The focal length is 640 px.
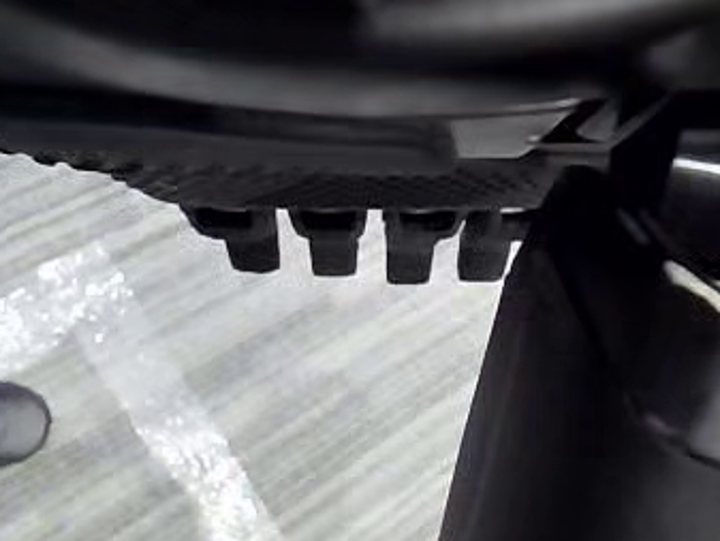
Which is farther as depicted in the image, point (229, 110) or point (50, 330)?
point (50, 330)

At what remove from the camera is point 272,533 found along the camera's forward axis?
1.926ft

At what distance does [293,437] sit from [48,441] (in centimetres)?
21.2

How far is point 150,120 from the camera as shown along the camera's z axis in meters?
0.063

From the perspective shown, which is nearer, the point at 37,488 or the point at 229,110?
the point at 229,110

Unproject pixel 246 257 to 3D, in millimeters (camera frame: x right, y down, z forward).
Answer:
(-23, -2, 129)

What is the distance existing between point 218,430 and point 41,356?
0.163m

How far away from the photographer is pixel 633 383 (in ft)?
0.155

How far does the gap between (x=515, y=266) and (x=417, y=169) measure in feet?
0.049

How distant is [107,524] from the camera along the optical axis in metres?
0.542

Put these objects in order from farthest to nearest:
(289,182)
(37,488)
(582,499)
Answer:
(37,488), (289,182), (582,499)

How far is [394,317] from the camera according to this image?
0.653 metres

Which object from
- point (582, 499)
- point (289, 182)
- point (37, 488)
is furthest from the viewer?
point (37, 488)

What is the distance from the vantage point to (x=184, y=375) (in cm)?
57.7

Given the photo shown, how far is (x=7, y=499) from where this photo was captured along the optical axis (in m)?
0.516

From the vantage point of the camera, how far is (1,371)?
522 mm

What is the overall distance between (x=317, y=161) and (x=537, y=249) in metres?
0.025

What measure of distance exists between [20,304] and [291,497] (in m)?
0.294

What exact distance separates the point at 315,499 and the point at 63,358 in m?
0.263

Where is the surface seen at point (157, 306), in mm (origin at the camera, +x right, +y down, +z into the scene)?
(-183, 34, 574)

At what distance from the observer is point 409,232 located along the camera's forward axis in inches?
4.67

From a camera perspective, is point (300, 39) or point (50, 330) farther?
point (50, 330)

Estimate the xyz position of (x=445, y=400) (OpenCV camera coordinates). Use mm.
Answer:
(91, 141, 667)
